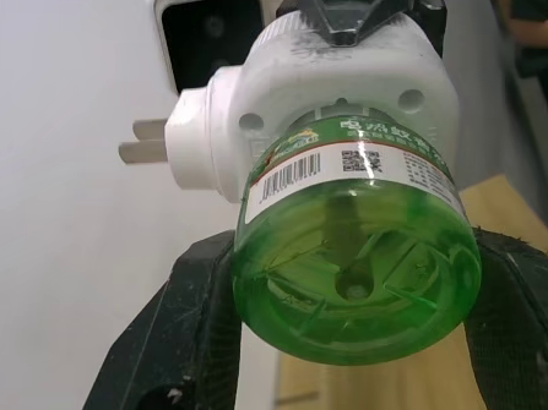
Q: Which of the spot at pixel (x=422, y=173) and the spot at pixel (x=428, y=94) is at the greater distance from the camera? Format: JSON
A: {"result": "spot at pixel (x=428, y=94)"}
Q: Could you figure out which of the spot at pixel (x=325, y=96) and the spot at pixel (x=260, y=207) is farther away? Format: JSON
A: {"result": "spot at pixel (x=325, y=96)"}
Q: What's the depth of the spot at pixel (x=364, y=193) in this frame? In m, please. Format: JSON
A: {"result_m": 0.069}
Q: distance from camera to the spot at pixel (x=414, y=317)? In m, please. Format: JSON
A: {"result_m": 0.080}
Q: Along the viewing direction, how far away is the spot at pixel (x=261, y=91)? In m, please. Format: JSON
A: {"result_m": 0.100}
